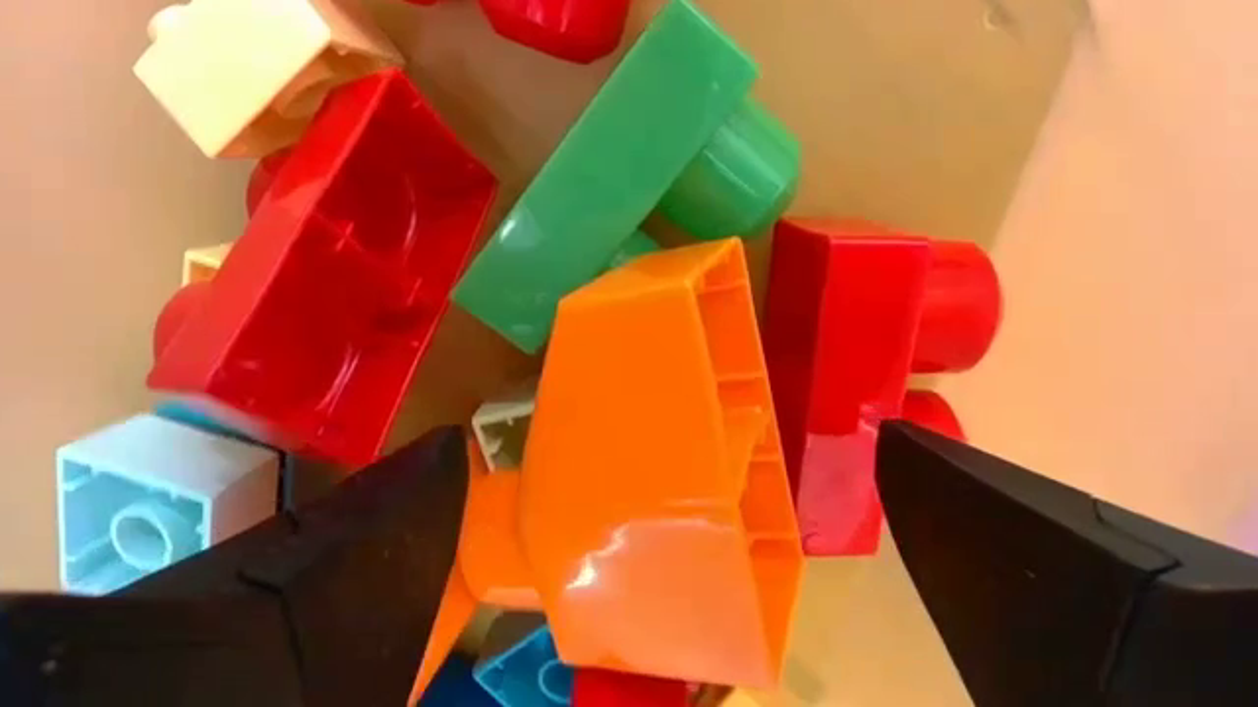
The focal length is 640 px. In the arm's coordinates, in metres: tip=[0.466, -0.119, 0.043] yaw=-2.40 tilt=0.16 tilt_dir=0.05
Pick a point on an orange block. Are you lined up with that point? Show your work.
Orange block: pixel (659, 462)
Where the gripper would land: (688, 459)
Gap right in the picture ≈ -0.004 m
Gap up in the picture ≈ 0.008 m
Picture right, in the arm's axes = (cos(yaw), sin(yaw)) = (cos(-2.40), sin(-2.40)) = (-0.737, -0.675)
Picture up, in the arm's axes = (-sin(yaw), cos(yaw)) = (0.675, -0.737)
Move = gap right × picture right + gap up × picture up = -0.004 × (-0.737, -0.675) + 0.008 × (0.675, -0.737) = (0.008, -0.003) m
Goal = tip + move = (0.466, -0.119) + (0.008, -0.003) = (0.474, -0.122) m
Length of the move = √(0.008² + (-0.003)²) = 0.009 m
Lined up (within 0.02 m)? 0.009 < 0.02, so yes
